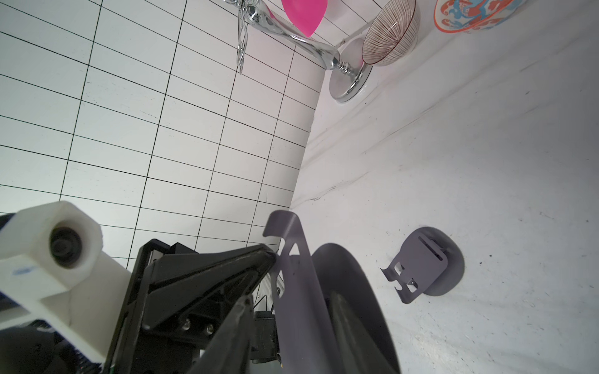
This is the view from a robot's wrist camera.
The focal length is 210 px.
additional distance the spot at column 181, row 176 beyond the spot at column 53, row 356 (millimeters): 500
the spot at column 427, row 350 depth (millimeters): 280
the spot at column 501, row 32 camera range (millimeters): 281
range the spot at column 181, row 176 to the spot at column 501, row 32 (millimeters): 730
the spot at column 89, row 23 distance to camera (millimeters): 516
